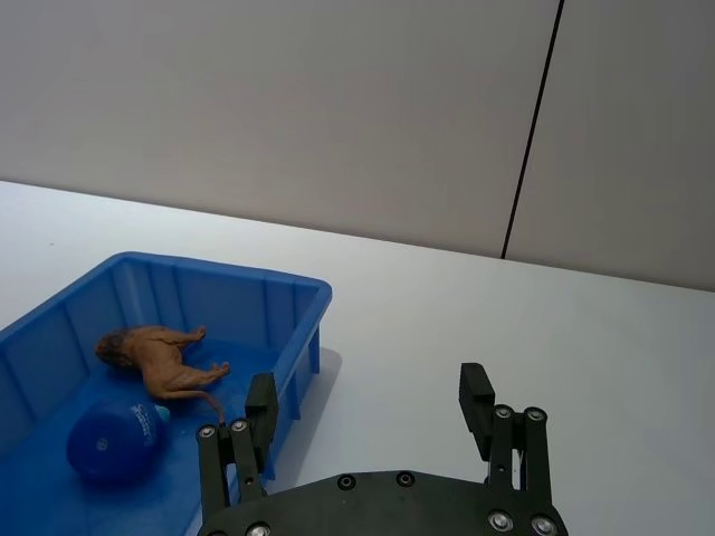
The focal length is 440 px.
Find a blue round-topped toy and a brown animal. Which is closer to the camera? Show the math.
Blue round-topped toy: at (115, 440), depth ~ 24.3 cm
Brown animal: at (150, 348), depth ~ 30.7 cm
Compare the depths: 24.3 < 30.7
Answer: blue round-topped toy
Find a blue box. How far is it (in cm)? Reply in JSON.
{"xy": [261, 315], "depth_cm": 33.9}
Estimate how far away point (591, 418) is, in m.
0.32
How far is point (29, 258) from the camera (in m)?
0.47
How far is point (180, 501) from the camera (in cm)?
24.7
